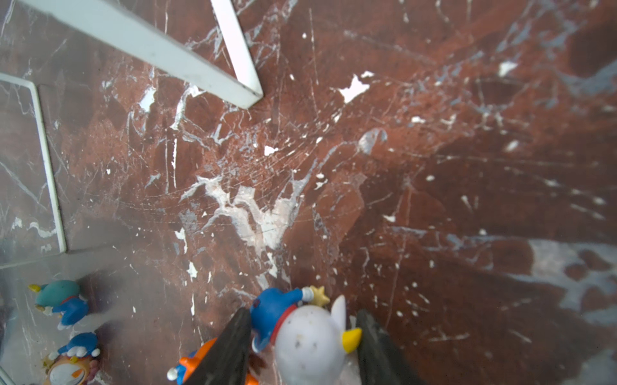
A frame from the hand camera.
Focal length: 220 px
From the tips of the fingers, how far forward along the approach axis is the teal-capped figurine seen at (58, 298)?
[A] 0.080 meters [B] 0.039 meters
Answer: A
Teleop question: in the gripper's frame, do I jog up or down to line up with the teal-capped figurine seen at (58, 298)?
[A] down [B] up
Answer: A
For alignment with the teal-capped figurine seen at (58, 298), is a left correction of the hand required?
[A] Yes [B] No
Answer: A
